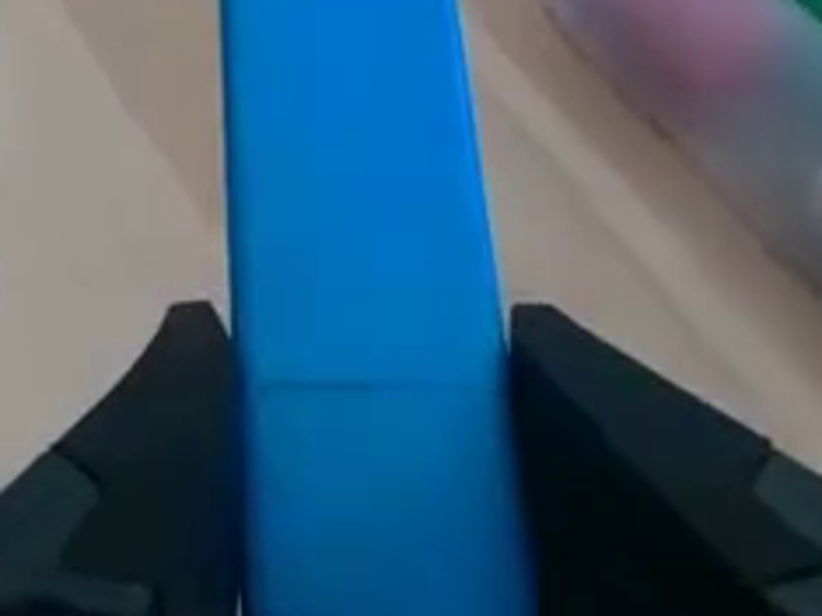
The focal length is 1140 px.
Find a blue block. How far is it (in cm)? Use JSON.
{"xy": [386, 561], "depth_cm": 9.1}
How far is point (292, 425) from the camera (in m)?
0.095
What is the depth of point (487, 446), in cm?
9.5
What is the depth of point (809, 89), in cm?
24.1
